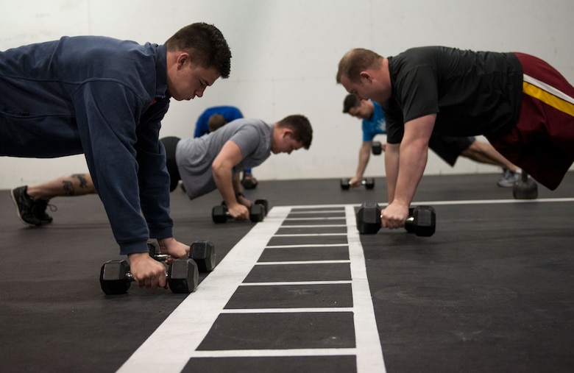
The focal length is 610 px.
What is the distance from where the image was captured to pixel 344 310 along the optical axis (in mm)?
1650

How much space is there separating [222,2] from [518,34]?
3.78 meters

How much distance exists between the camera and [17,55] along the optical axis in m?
1.88

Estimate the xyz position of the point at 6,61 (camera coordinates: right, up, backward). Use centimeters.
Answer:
(-85, 38, -187)

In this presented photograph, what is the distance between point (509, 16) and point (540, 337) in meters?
7.18

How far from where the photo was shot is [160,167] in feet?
7.47

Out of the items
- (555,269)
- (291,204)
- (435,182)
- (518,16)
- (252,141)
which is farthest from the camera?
(518,16)

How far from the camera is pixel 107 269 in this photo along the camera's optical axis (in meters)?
1.89

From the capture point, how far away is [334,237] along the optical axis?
301cm

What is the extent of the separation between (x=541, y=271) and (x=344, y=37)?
624cm

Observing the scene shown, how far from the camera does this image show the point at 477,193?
16.8ft

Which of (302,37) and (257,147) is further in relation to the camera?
(302,37)

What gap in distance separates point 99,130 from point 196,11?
6620 millimetres

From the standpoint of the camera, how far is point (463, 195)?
4977 millimetres

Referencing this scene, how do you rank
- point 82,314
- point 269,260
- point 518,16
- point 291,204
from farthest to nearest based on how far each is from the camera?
point 518,16 → point 291,204 → point 269,260 → point 82,314

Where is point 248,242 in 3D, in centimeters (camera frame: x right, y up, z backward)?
(-19, -27, -296)

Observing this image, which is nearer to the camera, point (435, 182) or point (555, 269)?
point (555, 269)

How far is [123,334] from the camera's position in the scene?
149 cm

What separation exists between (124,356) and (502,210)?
303 centimetres

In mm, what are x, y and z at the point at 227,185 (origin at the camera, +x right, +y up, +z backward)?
(-351, 9, -3646)

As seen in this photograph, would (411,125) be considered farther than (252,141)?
No

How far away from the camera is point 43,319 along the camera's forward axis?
1.67m

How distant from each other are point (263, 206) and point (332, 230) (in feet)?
2.15
